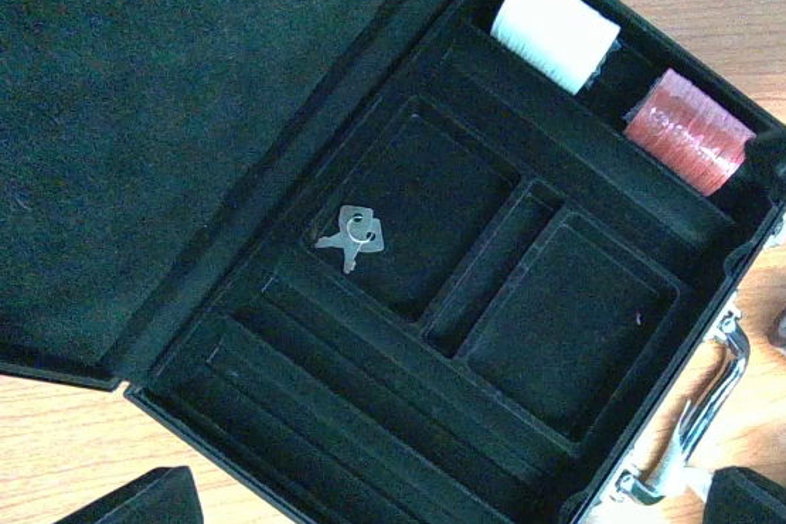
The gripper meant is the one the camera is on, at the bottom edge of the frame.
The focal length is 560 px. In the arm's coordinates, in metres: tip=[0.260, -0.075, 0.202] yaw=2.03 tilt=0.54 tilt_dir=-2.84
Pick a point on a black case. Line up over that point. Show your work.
Black case: pixel (435, 405)
Where the gripper would land: (419, 410)
Error right in the image ≈ 0.008 m
Error up in the image ≈ 0.002 m
Image right, in the arm's axes = (cos(yaw), sin(yaw)) = (cos(2.03), sin(2.03)) = (-0.443, 0.896)
Image up, in the arm's axes = (-sin(yaw), cos(yaw)) = (-0.896, -0.443)
Move = error right · image right + error up · image up = 0.008 · (-0.443, 0.896) + 0.002 · (-0.896, -0.443) = (-0.005, 0.006) m
Goal = tip + move = (0.260, -0.075) + (-0.005, 0.006) = (0.255, -0.069) m
Length of the move = √((-0.005)² + 0.006²) = 0.008 m
Lined up already (within 0.02 m)? 0.008 < 0.02, so yes
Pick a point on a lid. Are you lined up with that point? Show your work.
Lid: pixel (159, 80)
Where the gripper would land: (419, 410)
Error right in the image ≈ -0.096 m
Error up in the image ≈ 0.122 m
Image right, in the arm's axes = (cos(yaw), sin(yaw)) = (cos(2.03), sin(2.03)) = (-0.443, 0.896)
Image up, in the arm's axes = (-sin(yaw), cos(yaw)) = (-0.896, -0.443)
Move = error right · image right + error up · image up = -0.096 · (-0.443, 0.896) + 0.122 · (-0.896, -0.443) = (-0.067, -0.140) m
Goal = tip + move = (0.260, -0.075) + (-0.067, -0.140) = (0.193, -0.215) m
Length of the move = √((-0.067)² + (-0.140)²) = 0.155 m
Lined up (within 0.02 m)? 0.155 ≥ 0.02, so no
